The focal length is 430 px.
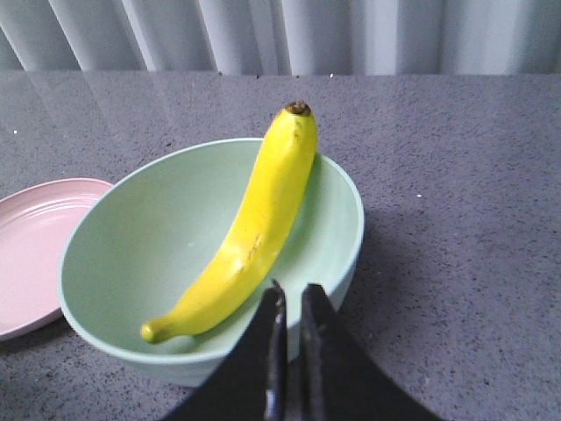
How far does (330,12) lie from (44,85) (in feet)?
1.768

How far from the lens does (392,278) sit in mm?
341

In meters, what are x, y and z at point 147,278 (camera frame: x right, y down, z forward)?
(-0.106, 0.060, 0.336)

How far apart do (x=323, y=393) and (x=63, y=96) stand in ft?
2.607

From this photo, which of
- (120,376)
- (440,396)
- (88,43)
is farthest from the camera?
(88,43)

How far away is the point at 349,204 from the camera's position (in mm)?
287

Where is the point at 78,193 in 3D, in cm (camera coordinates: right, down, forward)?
(-22.5, -0.9, 47.3)

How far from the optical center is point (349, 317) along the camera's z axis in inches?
12.65

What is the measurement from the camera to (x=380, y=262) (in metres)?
0.355

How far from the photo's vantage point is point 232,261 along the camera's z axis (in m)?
0.315

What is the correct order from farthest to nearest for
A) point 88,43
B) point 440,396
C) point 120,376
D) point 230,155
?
point 88,43 → point 230,155 → point 120,376 → point 440,396

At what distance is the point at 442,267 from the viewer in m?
0.342

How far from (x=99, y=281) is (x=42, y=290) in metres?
0.125

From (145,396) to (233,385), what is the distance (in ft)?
0.864

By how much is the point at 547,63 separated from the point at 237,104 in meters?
0.407

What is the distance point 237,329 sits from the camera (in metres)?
0.312

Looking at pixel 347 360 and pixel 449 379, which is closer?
pixel 347 360

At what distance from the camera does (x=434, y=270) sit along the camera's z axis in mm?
341

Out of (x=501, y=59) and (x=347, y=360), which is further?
(x=501, y=59)

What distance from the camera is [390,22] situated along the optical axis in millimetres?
557

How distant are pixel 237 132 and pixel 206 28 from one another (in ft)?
0.716

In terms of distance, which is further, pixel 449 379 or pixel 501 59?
pixel 501 59

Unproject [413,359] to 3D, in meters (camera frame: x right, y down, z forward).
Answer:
(0.086, 0.105, 0.289)
